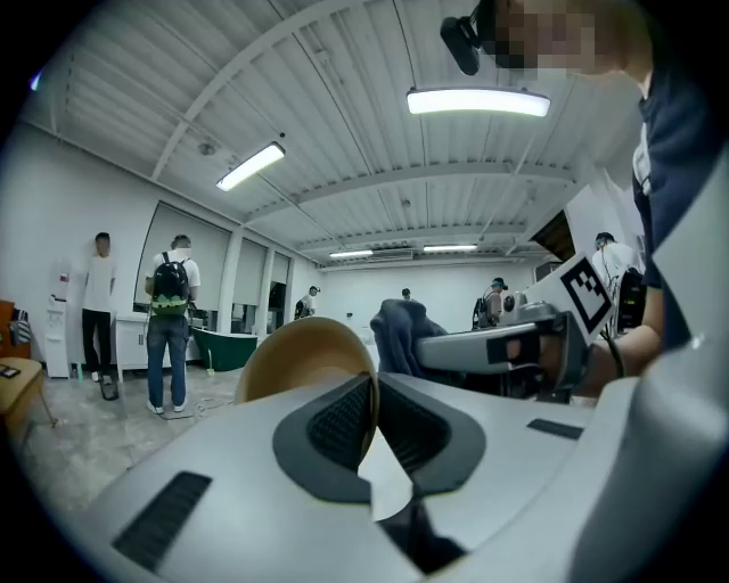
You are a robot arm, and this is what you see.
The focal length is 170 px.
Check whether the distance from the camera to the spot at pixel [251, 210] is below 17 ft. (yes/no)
yes
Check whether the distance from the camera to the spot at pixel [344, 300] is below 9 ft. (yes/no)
no
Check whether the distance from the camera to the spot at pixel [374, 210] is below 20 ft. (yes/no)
yes
